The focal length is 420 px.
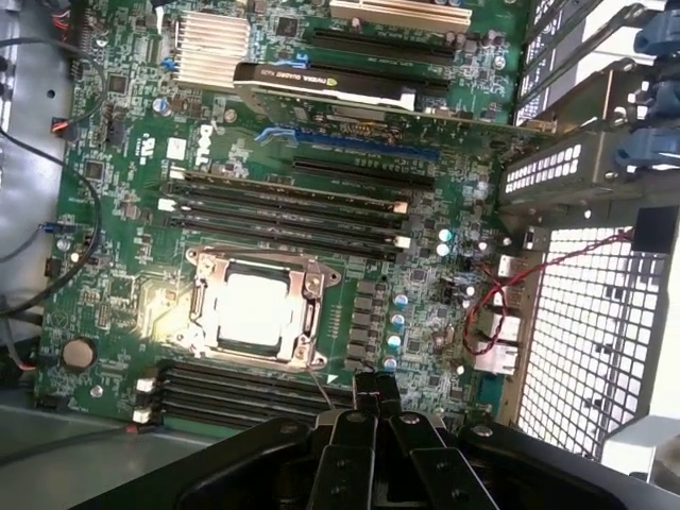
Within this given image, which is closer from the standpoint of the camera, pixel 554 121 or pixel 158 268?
pixel 554 121

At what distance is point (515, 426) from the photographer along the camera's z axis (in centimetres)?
23.7

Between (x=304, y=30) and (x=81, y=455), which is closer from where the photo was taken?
(x=81, y=455)

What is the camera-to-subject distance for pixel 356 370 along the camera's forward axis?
27.0 cm

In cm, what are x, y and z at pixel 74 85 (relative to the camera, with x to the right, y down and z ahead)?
(-17.6, -11.6, 27.4)

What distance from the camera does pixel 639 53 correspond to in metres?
0.16

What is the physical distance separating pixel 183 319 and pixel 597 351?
0.24m

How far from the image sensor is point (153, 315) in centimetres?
27.8

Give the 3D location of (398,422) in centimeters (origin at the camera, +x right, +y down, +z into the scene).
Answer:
(1.5, 4.2, 10.8)

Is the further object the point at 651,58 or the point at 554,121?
the point at 554,121

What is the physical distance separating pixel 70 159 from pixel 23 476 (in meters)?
0.19

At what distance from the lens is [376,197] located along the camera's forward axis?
0.27m

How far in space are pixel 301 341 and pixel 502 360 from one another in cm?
12.3

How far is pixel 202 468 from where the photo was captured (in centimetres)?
8.4

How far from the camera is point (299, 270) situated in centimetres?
26.7

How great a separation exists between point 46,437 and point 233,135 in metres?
0.22

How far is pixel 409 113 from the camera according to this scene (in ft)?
0.64

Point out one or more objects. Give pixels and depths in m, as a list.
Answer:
- cpu [255, 309]: 0.267 m
- green motherboard [126, 214]: 0.274 m
- socket [316, 302]: 0.270 m
